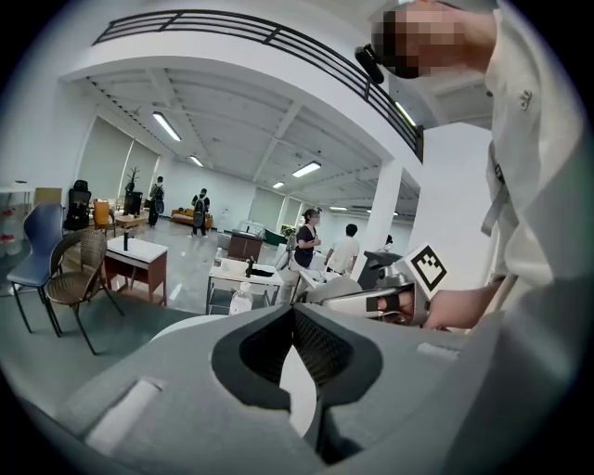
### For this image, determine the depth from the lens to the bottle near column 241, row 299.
0.38 metres

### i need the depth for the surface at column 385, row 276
0.20 metres

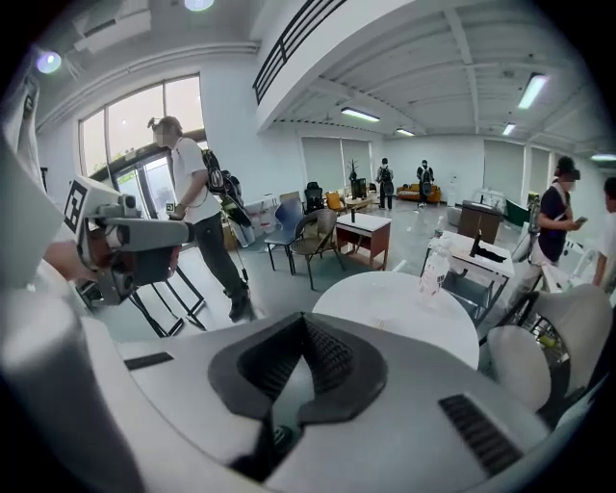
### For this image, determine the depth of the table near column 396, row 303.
0.40 metres

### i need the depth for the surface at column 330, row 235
1.31 metres

